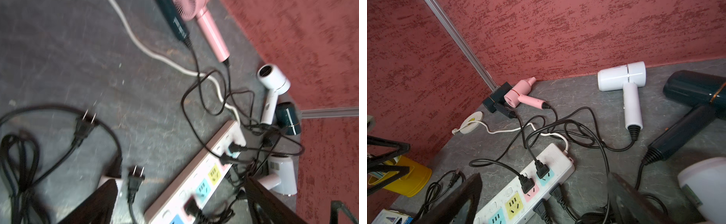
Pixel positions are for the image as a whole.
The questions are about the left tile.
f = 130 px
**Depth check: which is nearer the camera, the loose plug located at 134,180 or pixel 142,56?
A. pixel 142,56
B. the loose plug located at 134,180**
B

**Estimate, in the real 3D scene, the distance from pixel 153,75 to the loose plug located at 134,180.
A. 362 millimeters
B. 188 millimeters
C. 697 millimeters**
B

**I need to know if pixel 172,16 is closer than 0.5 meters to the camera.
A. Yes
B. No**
A

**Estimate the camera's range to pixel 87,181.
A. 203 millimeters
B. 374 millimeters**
A

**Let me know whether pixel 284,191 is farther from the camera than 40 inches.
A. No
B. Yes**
A

